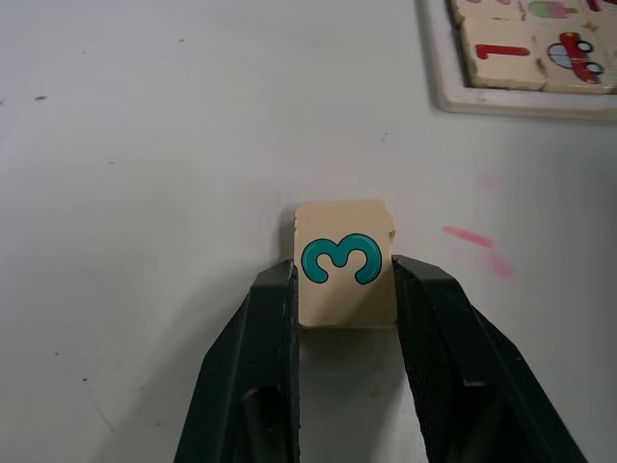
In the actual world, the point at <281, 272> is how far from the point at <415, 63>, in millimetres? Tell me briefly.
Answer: They're about 105 millimeters apart.
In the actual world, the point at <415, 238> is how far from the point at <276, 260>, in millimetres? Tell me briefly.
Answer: They're about 41 millimeters apart.
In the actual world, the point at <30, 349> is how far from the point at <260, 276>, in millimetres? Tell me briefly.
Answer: They're about 62 millimeters apart.
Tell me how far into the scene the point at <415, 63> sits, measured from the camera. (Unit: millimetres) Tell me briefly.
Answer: Looks like 147 millimeters.
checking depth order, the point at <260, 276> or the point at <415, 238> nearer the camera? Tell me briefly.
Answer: the point at <260, 276>
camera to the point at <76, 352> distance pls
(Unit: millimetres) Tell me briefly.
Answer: The depth is 95 millimeters.
